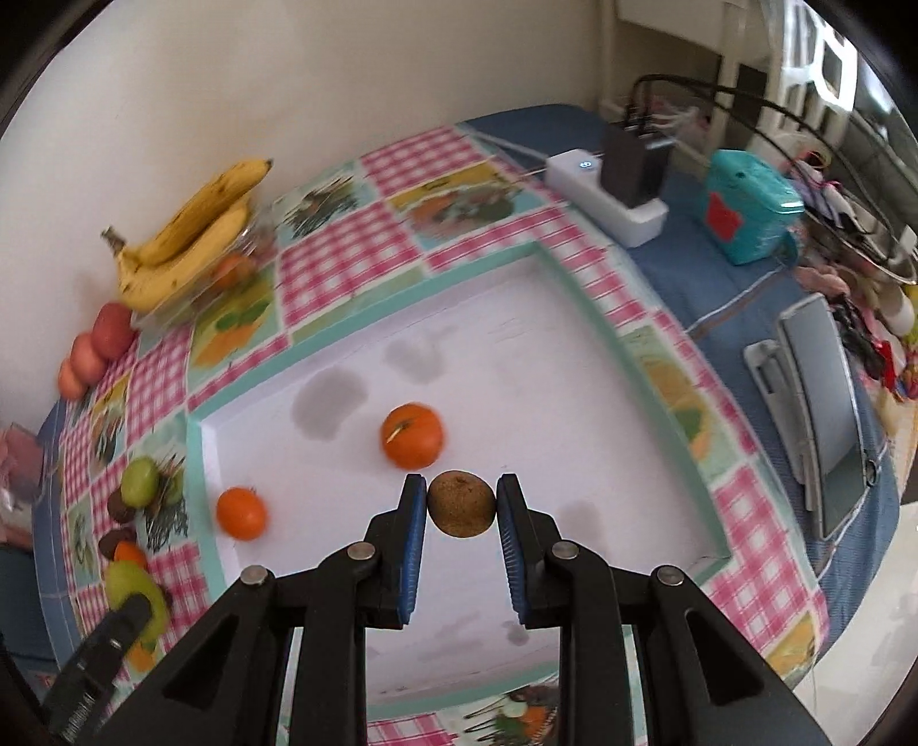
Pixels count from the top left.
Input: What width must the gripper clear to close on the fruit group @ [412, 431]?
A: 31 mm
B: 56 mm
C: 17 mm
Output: A
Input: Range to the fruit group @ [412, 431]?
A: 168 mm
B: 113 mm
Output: A
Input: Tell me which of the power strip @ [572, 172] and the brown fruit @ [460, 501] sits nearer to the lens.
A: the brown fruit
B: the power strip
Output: A
